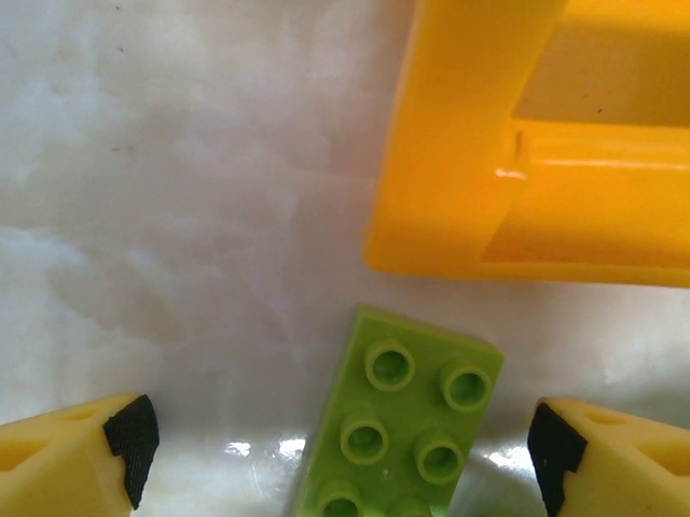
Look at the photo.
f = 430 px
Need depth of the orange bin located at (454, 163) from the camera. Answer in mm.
44 mm
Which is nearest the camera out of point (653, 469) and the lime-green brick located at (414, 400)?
point (653, 469)
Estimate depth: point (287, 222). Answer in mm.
91 mm
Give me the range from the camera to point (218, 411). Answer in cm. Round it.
10 cm
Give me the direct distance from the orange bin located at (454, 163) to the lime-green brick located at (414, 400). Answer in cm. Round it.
6 cm
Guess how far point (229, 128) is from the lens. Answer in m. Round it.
0.09 m
